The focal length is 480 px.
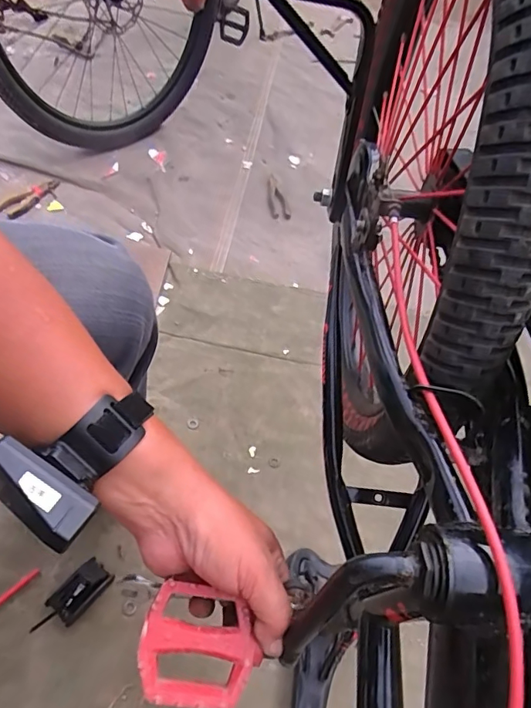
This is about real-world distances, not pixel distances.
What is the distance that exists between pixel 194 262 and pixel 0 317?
821 mm

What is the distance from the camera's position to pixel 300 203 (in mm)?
1227

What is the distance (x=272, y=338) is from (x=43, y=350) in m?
0.704

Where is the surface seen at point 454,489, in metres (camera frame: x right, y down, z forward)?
(0.100, 0.073, 0.257)

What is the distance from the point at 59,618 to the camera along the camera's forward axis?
593 millimetres

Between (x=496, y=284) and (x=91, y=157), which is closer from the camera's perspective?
(x=496, y=284)

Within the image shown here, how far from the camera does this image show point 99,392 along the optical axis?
0.977ft

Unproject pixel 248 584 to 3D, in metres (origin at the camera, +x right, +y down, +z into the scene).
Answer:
(-0.011, 0.143, 0.286)

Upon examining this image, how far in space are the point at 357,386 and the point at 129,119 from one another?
3.802 ft

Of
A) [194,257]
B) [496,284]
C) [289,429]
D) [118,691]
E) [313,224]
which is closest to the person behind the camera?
[496,284]

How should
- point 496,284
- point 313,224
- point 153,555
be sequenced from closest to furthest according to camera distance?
point 496,284, point 153,555, point 313,224

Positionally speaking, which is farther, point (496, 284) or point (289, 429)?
point (289, 429)

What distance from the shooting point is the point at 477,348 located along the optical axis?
288mm

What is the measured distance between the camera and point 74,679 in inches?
22.20

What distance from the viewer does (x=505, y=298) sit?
10.64 inches

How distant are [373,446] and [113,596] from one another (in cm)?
46.3

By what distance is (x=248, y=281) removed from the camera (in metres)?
1.064

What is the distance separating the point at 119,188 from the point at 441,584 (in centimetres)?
117.4

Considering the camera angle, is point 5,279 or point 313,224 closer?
point 5,279

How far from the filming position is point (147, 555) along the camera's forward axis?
307mm

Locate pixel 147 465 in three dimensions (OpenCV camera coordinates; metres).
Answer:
(-0.075, 0.071, 0.296)

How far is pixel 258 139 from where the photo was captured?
57.09 inches

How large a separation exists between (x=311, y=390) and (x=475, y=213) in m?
0.680
